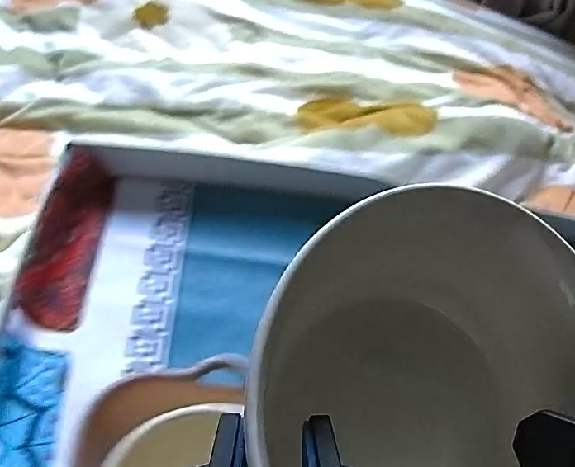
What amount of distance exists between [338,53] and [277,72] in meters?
0.16

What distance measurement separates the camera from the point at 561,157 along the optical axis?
893 millimetres

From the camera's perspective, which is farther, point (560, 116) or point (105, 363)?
point (560, 116)

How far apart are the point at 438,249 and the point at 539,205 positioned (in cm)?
78.9

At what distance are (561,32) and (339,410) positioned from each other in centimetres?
159.2

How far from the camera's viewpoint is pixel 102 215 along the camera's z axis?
16.13 inches

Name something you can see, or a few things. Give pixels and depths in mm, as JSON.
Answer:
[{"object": "large white bowl", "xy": [441, 366], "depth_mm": 152}, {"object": "brown-rimmed dish", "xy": [111, 408], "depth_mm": 256}, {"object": "flowered quilt", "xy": [152, 69], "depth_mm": 842}]

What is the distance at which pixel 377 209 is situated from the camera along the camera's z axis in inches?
5.23

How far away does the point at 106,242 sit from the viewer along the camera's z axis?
1.294 feet

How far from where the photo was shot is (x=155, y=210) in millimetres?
421

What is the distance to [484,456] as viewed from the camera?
0.468 ft

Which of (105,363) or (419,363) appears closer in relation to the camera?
(419,363)

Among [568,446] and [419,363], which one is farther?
[419,363]

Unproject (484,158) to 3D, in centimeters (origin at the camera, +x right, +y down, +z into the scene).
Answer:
(32.7, -13.3, 80.1)

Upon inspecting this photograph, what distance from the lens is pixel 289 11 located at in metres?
1.03

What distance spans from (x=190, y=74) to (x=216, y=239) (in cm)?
53.3

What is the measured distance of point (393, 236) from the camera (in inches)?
5.55

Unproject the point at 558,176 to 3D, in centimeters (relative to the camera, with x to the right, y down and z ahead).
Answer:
(51.3, -12.1, 86.7)
